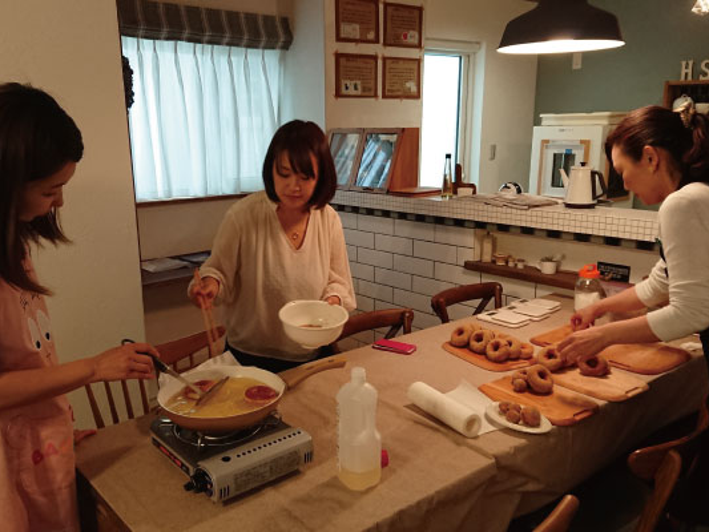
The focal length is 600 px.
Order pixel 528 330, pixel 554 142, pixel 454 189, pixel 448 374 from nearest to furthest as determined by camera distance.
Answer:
pixel 448 374 < pixel 528 330 < pixel 454 189 < pixel 554 142

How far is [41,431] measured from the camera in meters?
1.20

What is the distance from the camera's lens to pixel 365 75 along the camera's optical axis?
4.00 meters

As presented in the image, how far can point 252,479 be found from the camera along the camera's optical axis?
1.20 m

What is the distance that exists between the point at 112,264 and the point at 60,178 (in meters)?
1.36

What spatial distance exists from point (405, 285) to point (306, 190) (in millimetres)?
1454

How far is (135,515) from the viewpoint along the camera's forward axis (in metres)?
1.14

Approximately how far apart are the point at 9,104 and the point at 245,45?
2924mm

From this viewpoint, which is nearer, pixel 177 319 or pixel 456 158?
pixel 177 319

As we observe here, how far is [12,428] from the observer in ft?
3.83

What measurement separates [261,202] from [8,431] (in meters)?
1.12

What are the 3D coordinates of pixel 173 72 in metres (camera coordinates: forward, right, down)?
(3.51, -1.07, -1.14)

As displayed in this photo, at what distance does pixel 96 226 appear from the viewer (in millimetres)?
2335

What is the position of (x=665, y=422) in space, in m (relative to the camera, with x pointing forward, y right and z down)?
(1.91, 0.96, 0.48)

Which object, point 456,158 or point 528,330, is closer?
point 528,330

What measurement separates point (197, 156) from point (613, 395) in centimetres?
284

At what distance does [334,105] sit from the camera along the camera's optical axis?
3.87 m

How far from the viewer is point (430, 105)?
5264 mm

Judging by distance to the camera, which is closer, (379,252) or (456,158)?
(379,252)

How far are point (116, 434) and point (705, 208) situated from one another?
1570 mm

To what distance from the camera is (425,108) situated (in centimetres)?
522

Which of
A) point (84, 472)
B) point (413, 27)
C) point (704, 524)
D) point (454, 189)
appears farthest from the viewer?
point (413, 27)

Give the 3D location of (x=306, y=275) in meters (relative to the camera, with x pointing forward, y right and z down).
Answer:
(2.09, -0.17, 0.03)
